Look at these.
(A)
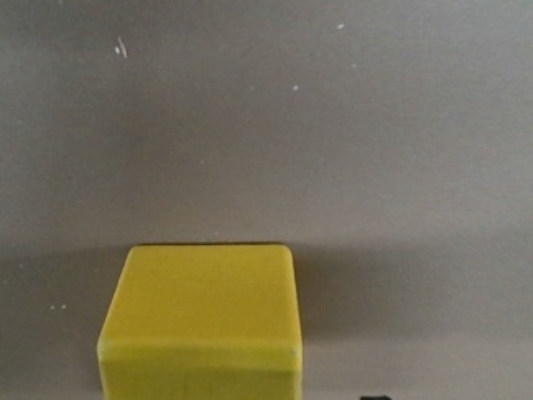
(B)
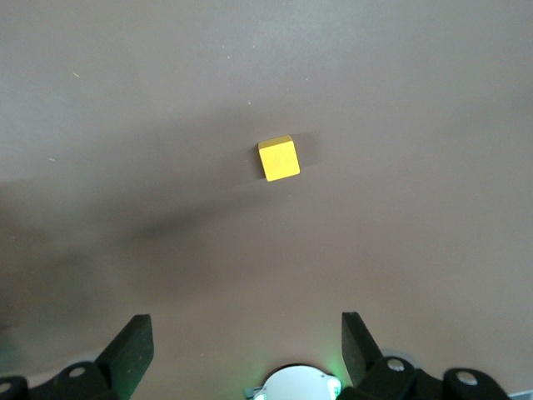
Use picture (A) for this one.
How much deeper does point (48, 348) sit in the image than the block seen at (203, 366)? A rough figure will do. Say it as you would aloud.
six centimetres
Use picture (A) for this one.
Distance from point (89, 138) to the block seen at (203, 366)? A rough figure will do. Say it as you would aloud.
eight centimetres
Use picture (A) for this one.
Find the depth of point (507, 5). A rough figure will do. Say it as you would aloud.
seventeen centimetres
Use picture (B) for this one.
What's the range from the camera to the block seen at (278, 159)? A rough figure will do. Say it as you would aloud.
forty-seven centimetres
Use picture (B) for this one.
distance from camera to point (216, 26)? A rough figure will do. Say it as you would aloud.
forty-four centimetres
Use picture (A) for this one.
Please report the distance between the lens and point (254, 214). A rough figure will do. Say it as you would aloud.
nineteen centimetres
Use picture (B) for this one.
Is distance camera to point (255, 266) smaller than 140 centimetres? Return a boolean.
true
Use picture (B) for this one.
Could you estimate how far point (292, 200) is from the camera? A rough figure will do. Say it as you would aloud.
fifty-four centimetres
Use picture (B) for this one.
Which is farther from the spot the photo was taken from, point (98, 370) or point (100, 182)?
point (100, 182)
